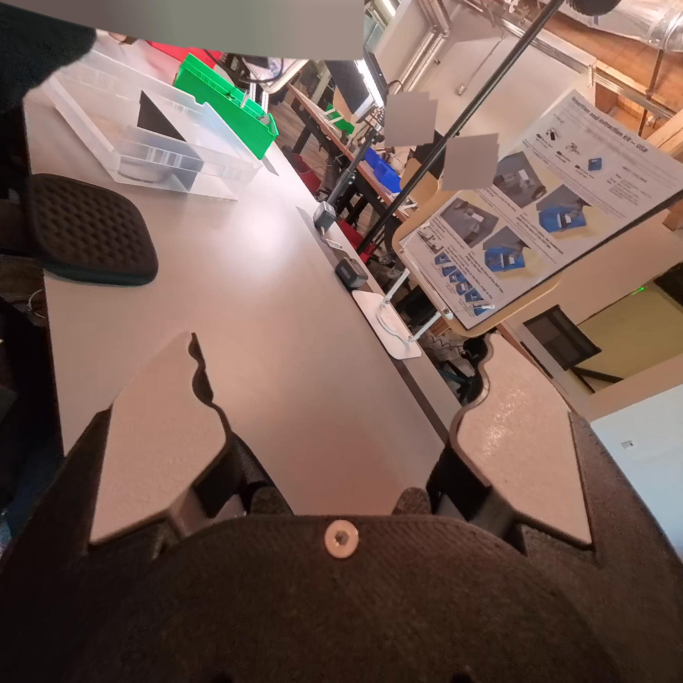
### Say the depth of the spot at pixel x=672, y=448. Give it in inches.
128.9 in

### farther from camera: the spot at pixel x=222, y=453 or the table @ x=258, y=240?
the table @ x=258, y=240

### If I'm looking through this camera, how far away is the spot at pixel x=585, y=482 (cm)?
6.3 cm

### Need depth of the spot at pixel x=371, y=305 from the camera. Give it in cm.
78.4 cm

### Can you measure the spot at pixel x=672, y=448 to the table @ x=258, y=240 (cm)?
497.2 cm

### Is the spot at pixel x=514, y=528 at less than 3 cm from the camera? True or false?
false

